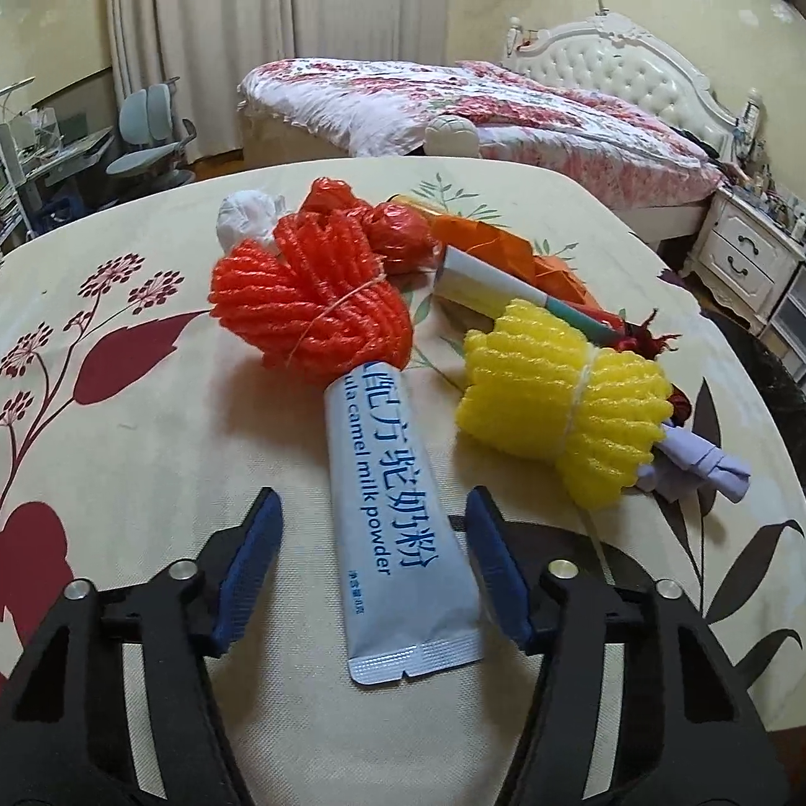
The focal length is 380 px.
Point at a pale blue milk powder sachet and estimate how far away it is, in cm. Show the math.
Position in the image: (393, 496)
Opposite edges: (334, 528), (447, 517)
Apparent size = √((447 − 334)² + (528 − 517)²) = 114 px
True size ≈ 3.1 cm
Depth = focal length × true size / apparent size = 380 × 3.1 / 114 = 10.3 cm
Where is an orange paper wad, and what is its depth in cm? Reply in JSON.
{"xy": [497, 247], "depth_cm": 15.0}
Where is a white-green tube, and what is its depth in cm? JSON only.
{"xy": [497, 285], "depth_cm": 13.5}
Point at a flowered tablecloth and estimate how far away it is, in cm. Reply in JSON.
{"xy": [126, 434], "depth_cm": 13.8}
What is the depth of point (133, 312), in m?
0.187
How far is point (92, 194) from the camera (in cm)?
176.0
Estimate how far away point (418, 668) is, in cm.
8.7
